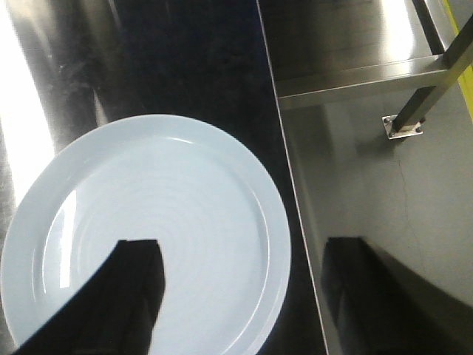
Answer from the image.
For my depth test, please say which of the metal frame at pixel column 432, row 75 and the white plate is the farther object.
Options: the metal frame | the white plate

the metal frame

